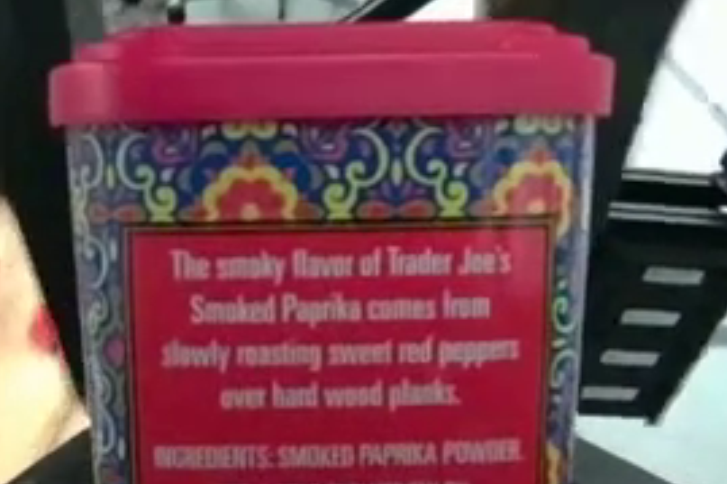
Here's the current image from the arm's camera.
Question: How far into the scene is the lid, counting from the camera?
Answer: About 6.3 cm

Question: How long is the lid from one end to the other?
Answer: About 4.2 cm

